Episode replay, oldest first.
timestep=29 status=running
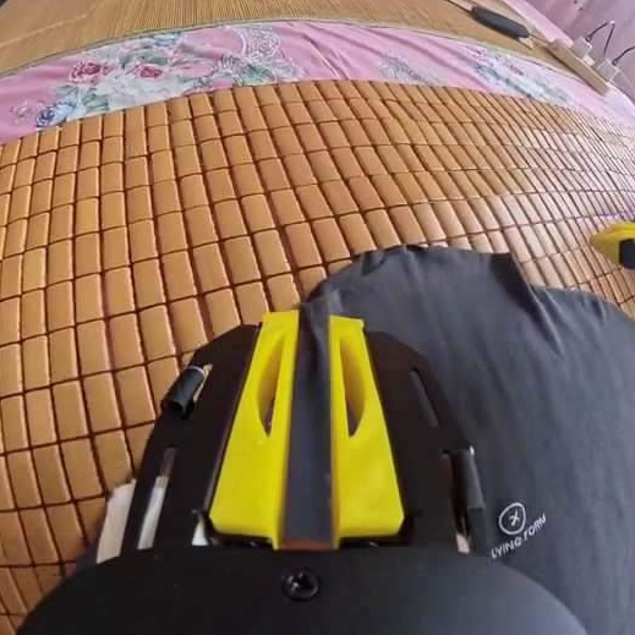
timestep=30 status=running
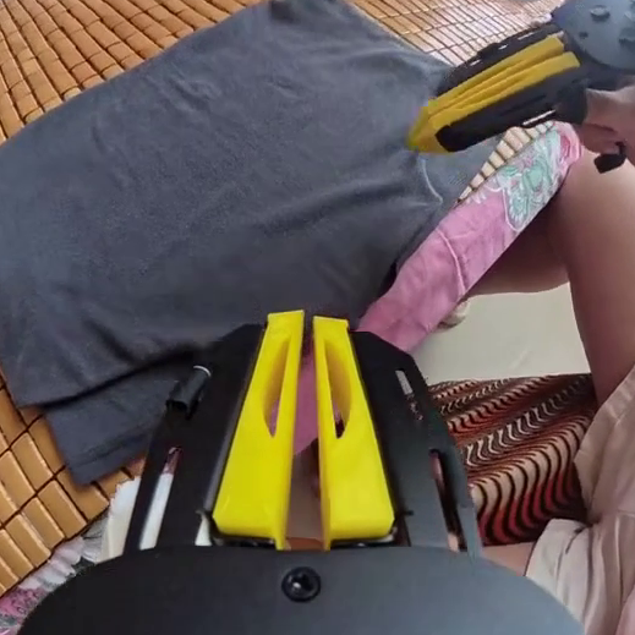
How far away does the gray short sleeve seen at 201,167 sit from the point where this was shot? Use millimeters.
282

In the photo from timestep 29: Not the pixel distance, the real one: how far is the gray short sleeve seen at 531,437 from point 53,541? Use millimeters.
410

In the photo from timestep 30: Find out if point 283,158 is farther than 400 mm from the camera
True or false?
False

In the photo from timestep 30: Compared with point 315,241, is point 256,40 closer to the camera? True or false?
False

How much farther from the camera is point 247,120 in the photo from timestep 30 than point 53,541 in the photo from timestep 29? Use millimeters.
124

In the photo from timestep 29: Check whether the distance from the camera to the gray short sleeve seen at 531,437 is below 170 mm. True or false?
False

